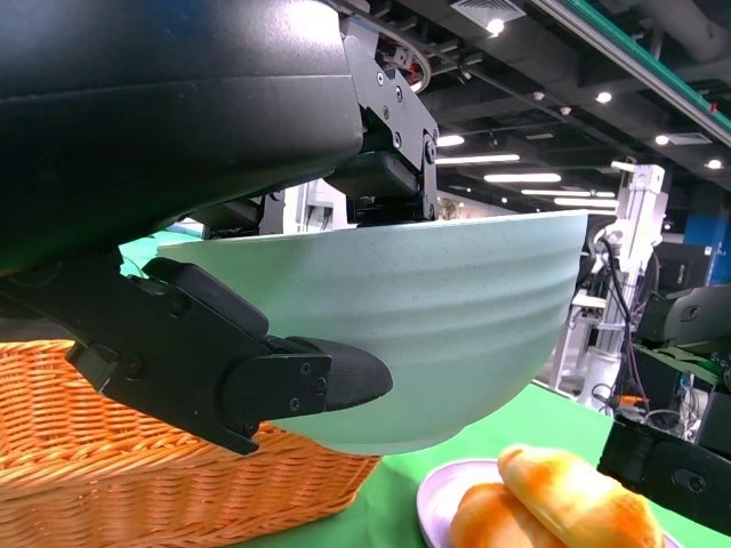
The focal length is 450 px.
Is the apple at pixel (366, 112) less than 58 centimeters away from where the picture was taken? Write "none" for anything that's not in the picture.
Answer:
none
What distance is point (580, 63) from the camera at? Measure in cm. Answer in a sentence.
Answer:
That's 447.3 centimeters.
The bowl at pixel (457, 309) and point (564, 166): which of them is farther from the lens? Answer in a sentence. Write "none" for anything that's not in the picture.
Answer:
That's point (564, 166).
Do you have the basket in sight?
Answer:
yes
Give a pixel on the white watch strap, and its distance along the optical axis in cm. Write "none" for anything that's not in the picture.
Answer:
none
Which is nearest the camera out of point (185, 305) and the lilac plate at pixel (440, 502)? Answer in a sentence. Write "none" for anything that's not in the picture.
Answer:
The nearer one is point (185, 305).
